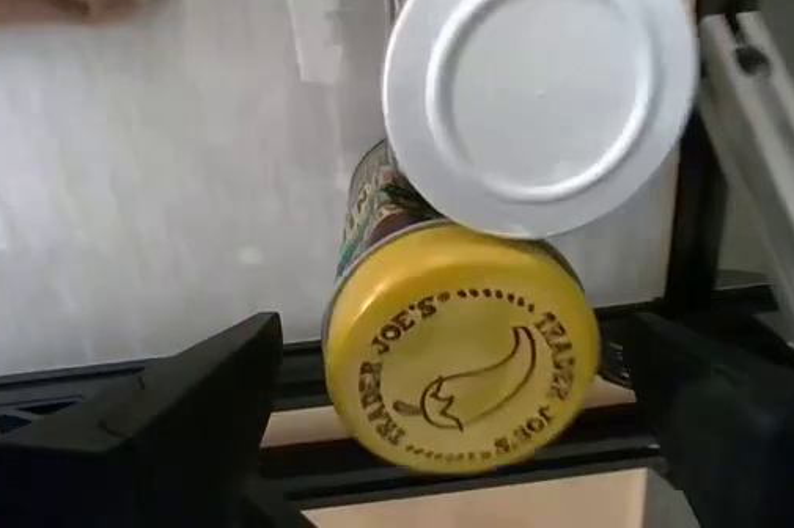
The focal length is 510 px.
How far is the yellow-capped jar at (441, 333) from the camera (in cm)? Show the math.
Physical size ≈ 5.0 cm
Edge pixels: (368, 450), (501, 239)
Size in pixels = √((501 − 368)² + (450 − 239)²) = 249 px
Depth = focal length × physical size ÷ size in pixels = 510 × 5.0 ÷ 249 = 10.2 cm
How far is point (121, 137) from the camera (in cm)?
17.5
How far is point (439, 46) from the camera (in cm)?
8.0
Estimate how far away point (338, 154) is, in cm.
18.4
